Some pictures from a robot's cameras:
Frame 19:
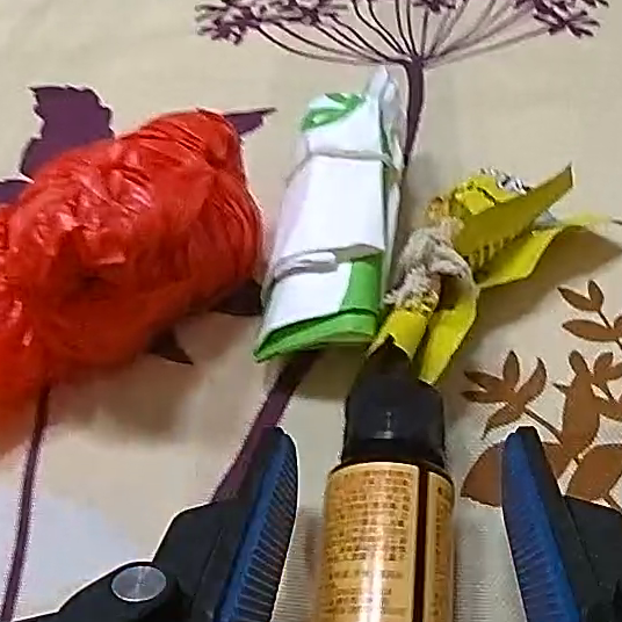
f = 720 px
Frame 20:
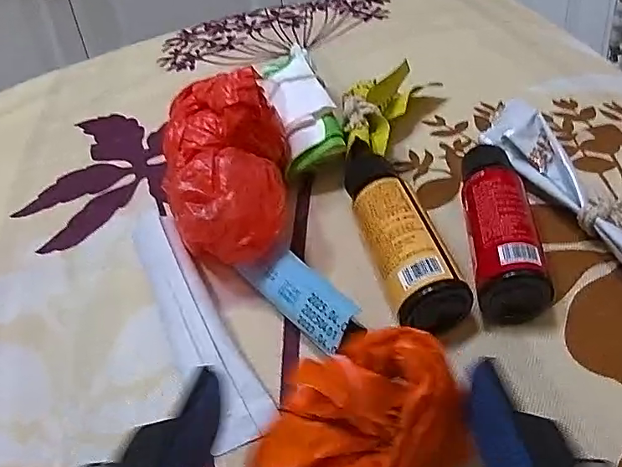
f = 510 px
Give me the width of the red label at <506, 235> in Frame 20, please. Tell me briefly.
The breadth of the red label at <506, 235> in Frame 20 is about 2.1cm.
